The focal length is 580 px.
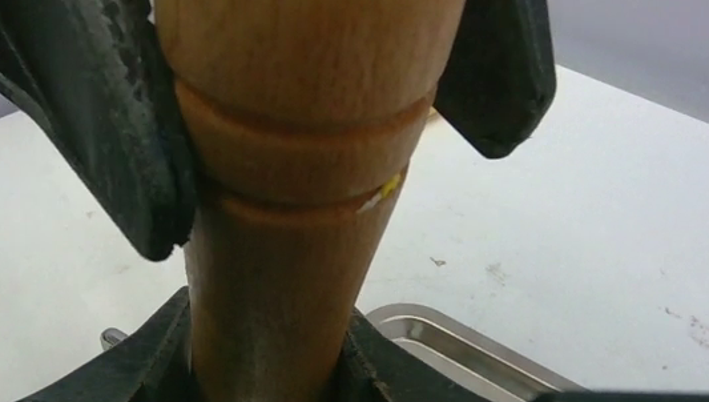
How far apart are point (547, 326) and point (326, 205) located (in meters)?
0.336

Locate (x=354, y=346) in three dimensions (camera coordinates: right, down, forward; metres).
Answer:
(0.000, 0.026, 0.101)

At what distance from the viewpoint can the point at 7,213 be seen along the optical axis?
46.3cm

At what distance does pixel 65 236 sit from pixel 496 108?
17.05 inches

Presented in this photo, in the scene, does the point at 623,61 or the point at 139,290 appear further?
the point at 623,61

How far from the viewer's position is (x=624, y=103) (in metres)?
0.562

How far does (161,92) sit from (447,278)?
1.178 feet

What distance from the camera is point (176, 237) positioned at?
6.3 centimetres

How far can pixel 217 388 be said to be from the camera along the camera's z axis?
0.328 ft

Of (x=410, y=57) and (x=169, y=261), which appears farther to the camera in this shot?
(x=169, y=261)

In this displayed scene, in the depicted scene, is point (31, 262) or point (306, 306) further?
point (31, 262)

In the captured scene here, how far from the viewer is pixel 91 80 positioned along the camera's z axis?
0.058m

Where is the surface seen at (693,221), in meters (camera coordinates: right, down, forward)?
(0.237, 0.015, 0.442)

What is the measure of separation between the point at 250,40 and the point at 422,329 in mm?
339

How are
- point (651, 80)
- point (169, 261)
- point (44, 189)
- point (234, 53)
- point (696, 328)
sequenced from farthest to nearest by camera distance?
point (651, 80) → point (44, 189) → point (169, 261) → point (696, 328) → point (234, 53)

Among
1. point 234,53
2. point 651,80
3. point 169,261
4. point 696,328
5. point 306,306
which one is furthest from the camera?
point 651,80

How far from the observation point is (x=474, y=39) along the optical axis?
0.302 ft

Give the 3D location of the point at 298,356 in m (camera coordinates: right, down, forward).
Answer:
(-0.009, 0.025, 0.092)

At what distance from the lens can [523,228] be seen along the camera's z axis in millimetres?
439

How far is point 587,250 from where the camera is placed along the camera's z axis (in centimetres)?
42.2

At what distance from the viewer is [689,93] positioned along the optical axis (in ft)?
1.910

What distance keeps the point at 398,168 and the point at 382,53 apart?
0.059ft

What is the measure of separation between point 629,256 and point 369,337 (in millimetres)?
360
